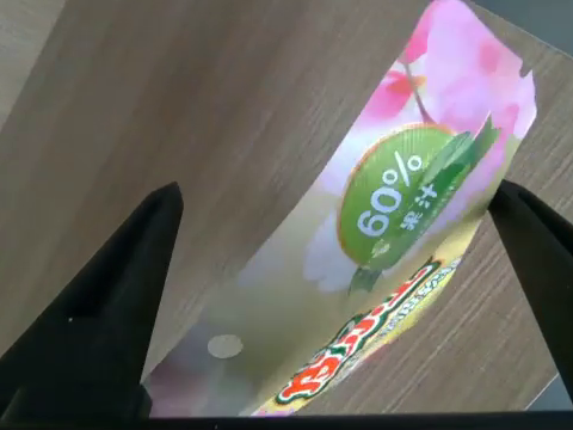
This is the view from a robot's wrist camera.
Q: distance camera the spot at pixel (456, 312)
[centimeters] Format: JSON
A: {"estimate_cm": 24.9}
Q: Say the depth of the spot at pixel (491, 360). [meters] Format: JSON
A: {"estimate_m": 0.241}
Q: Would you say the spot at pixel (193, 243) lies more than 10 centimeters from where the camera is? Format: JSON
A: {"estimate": true}
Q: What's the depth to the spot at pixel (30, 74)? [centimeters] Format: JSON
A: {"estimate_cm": 34.4}
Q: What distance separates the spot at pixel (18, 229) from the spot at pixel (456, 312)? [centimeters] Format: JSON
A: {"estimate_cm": 36.1}
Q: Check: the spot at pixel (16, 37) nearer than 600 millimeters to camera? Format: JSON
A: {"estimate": true}
